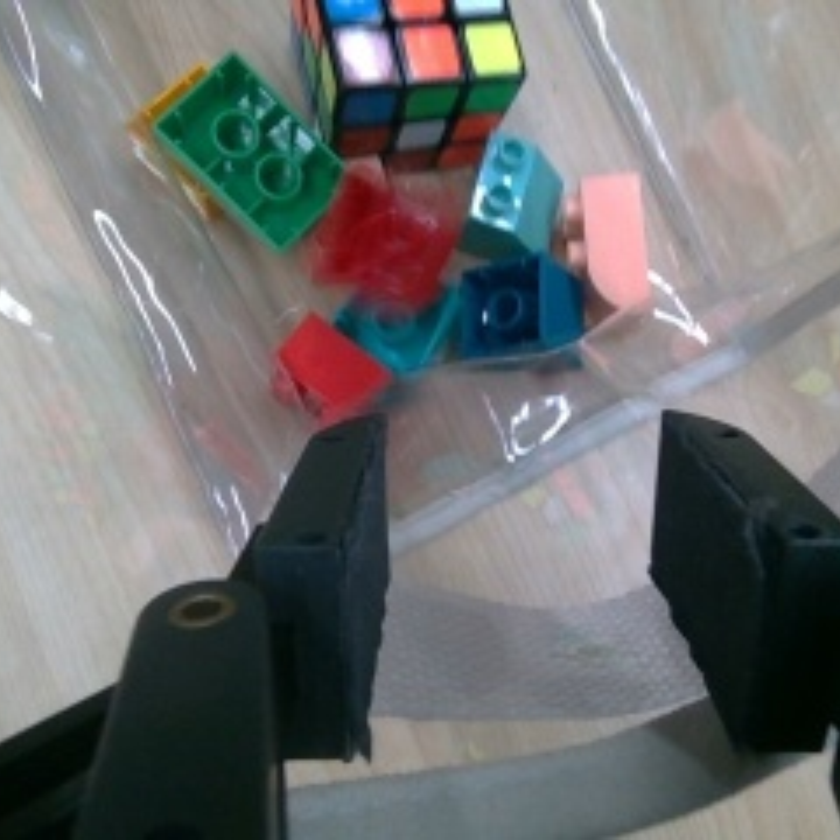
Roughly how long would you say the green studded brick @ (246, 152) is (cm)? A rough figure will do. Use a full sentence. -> In real life, the green studded brick @ (246, 152) is about 5 cm long.
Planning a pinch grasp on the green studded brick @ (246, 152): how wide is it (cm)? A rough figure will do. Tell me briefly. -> Measured across, the green studded brick @ (246, 152) comes to 3 cm.
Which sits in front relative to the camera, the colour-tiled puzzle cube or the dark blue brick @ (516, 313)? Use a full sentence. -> The nearer to the camera, of the colour-tiled puzzle cube and the dark blue brick @ (516, 313), is the colour-tiled puzzle cube.
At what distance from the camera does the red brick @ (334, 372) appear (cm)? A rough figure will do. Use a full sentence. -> In camera coordinates, the red brick @ (334, 372) has a depth of 22 cm.
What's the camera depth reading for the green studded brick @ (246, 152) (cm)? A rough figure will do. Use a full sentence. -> The green studded brick @ (246, 152) lies at roughly 21 cm from the camera.
